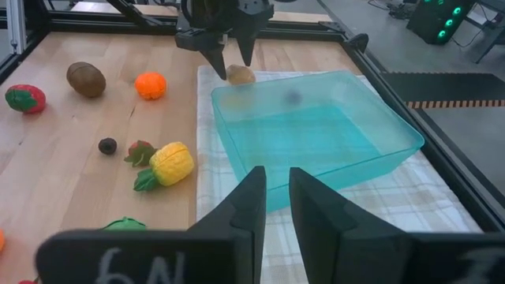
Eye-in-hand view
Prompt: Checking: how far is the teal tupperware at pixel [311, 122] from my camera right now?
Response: 451 mm

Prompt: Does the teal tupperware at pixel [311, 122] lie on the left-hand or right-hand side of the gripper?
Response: Right

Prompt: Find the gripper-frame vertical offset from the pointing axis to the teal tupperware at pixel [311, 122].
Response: Down: 75 mm

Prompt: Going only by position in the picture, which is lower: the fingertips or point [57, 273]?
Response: Point [57, 273]

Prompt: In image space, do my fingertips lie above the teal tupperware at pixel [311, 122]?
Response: No

